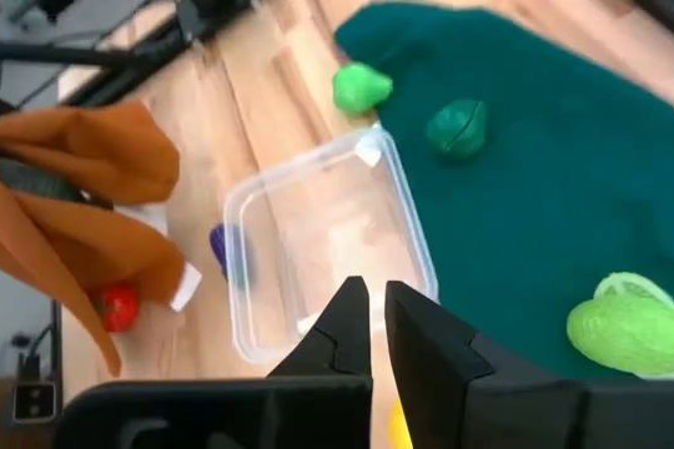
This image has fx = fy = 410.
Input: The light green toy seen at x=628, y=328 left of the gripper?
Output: Nope
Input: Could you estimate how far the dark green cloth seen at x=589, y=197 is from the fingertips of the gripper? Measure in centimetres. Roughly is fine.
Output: The dark green cloth seen at x=589, y=197 is 28 centimetres away.
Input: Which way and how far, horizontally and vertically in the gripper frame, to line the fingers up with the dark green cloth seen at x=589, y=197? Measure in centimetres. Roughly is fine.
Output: To line the gripper up with the dark green cloth seen at x=589, y=197 in its own frame, it should move 19 centimetres to the right and 3 centimetres down.
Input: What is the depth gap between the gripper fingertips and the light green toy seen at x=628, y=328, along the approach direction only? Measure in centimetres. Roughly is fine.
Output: About 12 centimetres.
